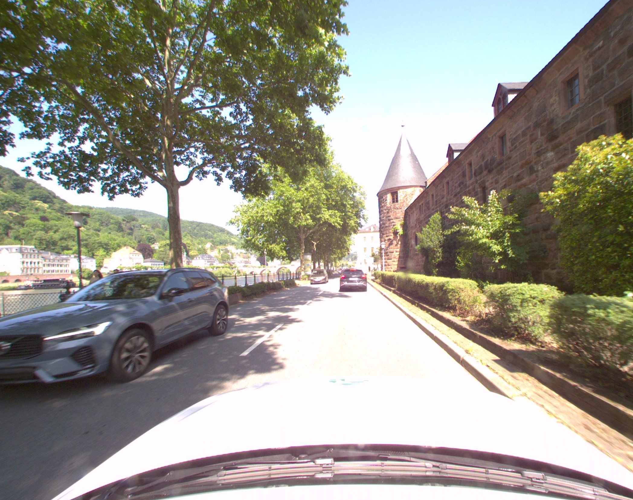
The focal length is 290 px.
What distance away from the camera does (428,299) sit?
29.8 ft

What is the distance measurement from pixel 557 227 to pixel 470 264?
6926mm

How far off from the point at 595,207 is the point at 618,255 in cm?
122

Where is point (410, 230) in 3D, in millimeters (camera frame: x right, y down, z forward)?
(12034, -2476, 35880)

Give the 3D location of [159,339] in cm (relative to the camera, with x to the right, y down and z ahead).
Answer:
(-255, 147, 511)

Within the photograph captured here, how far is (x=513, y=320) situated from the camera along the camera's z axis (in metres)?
4.24

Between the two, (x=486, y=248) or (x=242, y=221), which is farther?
(x=242, y=221)

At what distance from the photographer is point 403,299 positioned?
1167 centimetres

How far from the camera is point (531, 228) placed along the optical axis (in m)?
11.4

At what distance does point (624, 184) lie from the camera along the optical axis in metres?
5.69

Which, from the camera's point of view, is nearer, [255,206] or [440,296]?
[440,296]

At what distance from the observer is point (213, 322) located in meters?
7.03

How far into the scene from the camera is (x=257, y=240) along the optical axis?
38672 millimetres

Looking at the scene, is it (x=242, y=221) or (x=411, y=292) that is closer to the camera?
(x=411, y=292)

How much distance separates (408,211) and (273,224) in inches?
710

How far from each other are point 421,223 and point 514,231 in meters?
19.7

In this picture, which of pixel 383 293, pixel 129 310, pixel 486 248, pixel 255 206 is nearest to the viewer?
pixel 129 310

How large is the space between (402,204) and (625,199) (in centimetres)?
3273

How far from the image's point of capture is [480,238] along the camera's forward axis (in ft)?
38.2

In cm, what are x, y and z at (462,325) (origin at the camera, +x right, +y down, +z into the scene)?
(291, 147, 543)

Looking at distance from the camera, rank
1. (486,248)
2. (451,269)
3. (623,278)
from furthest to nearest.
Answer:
(451,269) → (486,248) → (623,278)

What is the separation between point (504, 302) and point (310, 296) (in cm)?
1285

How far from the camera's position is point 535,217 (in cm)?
1168
